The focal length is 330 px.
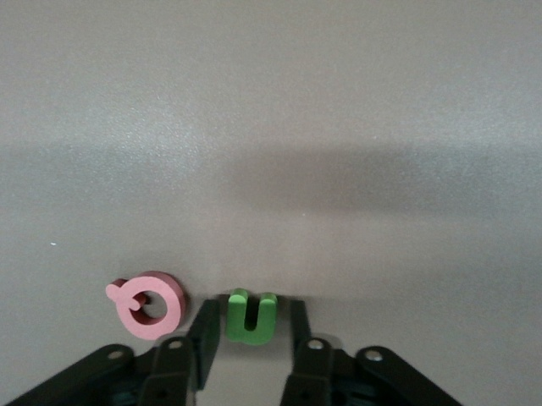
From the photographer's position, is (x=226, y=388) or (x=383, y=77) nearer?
(x=383, y=77)

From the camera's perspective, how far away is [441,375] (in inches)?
6.39

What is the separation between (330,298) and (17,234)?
0.527 feet

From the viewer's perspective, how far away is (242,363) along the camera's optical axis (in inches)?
6.59

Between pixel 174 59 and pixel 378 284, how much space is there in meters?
0.142

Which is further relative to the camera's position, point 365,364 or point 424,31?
point 424,31

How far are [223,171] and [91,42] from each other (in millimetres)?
84

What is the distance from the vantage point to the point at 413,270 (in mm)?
156

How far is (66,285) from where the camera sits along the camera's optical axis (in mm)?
167

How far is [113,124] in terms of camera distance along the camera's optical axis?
0.154 meters

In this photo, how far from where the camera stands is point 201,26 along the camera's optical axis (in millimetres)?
146

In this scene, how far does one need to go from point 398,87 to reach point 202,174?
0.097 meters

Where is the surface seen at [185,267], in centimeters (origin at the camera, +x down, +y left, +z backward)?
(3.0, 4.3, -16.2)

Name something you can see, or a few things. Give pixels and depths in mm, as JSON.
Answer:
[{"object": "pink letter", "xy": [149, 303], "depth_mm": 166}]

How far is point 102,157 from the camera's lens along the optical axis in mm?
157

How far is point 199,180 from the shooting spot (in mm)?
156

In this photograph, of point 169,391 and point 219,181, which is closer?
point 169,391

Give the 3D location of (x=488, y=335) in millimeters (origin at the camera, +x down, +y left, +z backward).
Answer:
(63, -104, -158)
